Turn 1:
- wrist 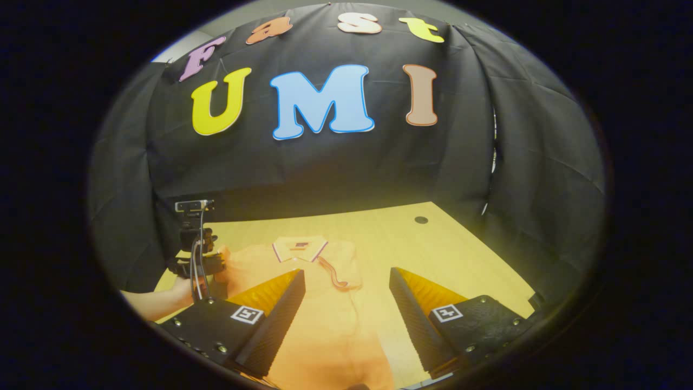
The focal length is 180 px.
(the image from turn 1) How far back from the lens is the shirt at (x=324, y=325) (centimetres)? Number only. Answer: 26.6
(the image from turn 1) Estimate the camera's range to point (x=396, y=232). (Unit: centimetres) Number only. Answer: 57.8
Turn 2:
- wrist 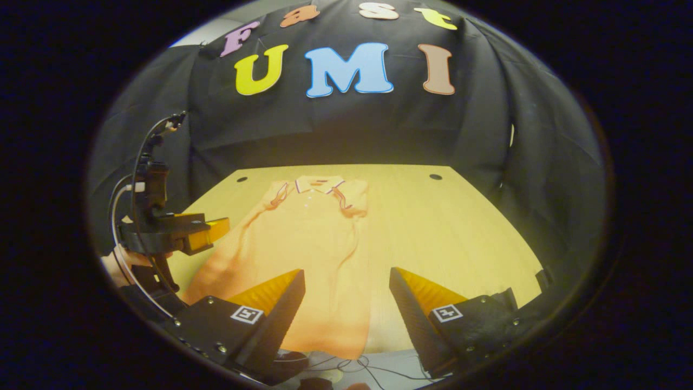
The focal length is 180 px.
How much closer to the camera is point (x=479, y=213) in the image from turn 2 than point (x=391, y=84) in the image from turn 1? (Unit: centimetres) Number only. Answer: 6.6
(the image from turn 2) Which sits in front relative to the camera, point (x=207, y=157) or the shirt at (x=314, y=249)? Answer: shirt at (x=314, y=249)
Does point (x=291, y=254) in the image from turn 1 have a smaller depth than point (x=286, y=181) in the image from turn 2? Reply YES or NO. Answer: YES.
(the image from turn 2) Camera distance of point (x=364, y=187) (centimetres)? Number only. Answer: 55.0
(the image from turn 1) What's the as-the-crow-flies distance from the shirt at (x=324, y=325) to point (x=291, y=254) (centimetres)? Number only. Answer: 26.9
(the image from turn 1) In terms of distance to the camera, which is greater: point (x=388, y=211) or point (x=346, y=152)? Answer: point (x=388, y=211)
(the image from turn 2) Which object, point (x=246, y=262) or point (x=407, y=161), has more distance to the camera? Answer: point (x=407, y=161)
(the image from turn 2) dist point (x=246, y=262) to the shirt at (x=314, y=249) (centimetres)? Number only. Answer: 15.4
